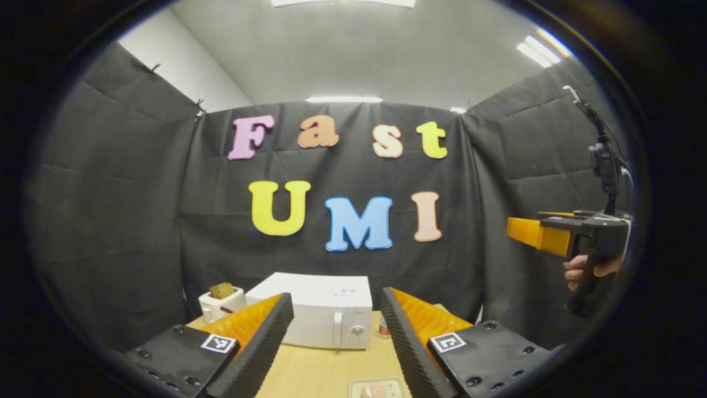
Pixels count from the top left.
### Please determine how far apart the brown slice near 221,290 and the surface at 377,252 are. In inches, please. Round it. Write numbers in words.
Thirty-three inches.

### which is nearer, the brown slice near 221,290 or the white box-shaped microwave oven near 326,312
The white box-shaped microwave oven.

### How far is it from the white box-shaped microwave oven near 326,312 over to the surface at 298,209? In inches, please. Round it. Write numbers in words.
Twenty-six inches.

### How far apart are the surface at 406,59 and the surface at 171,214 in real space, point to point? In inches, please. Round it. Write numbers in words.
One hundred seventeen inches.

